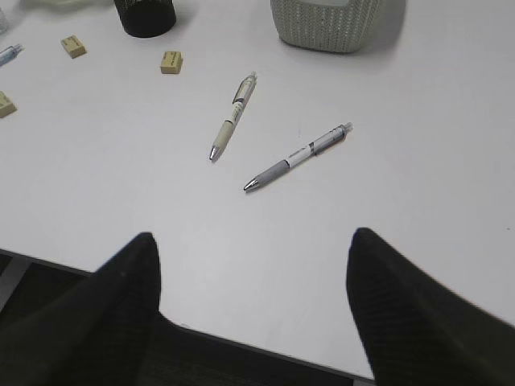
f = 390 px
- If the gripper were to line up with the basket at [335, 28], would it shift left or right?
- right
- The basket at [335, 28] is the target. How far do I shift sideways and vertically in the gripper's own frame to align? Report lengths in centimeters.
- right by 10.4 cm, up by 4.0 cm
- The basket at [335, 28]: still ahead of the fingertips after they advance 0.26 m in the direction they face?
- yes
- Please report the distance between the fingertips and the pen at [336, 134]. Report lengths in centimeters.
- 32.2 cm
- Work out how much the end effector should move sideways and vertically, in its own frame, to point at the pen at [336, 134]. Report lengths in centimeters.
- right by 9.3 cm, down by 6.0 cm
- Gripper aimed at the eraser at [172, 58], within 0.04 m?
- no
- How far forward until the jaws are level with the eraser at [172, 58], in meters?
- 0.427 m
